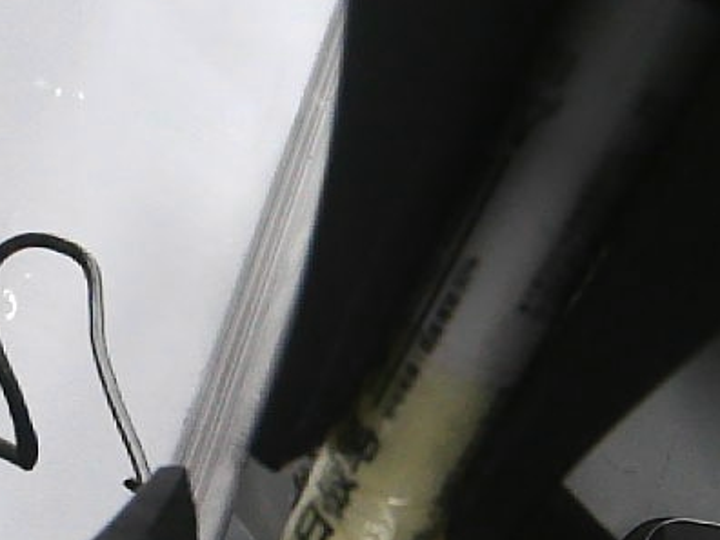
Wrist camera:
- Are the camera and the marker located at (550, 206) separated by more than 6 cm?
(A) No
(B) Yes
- (B) Yes
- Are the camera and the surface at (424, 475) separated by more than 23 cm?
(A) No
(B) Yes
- (A) No
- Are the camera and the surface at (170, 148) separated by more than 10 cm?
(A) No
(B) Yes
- (B) Yes
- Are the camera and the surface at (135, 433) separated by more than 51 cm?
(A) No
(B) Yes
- (A) No
